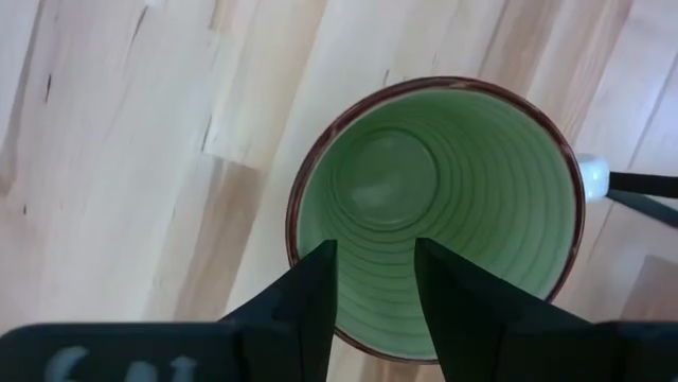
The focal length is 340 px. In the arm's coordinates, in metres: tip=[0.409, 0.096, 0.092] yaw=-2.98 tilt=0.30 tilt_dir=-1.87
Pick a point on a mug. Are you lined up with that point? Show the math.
Mug: pixel (443, 163)
Going straight down, the gripper lands at: (342, 218)
Error right in the image: about 0.052 m
Error up in the image: about 0.029 m
Image right, in the arm's axes = (cos(yaw), sin(yaw)) = (cos(-2.98), sin(-2.98)) = (-0.987, -0.161)
Image up, in the arm's axes = (-sin(yaw), cos(yaw)) = (0.161, -0.987)
Move = error right * image right + error up * image up = 0.052 * (-0.987, -0.161) + 0.029 * (0.161, -0.987) = (-0.047, -0.037) m
New position = tip + move = (0.409, 0.096) + (-0.047, -0.037) = (0.362, 0.059) m
Distance to move = sqrt((-0.047)^2 + (-0.037)^2) = 0.060 m
Lined up (within 0.02 m)? 0.060 >= 0.02, so no
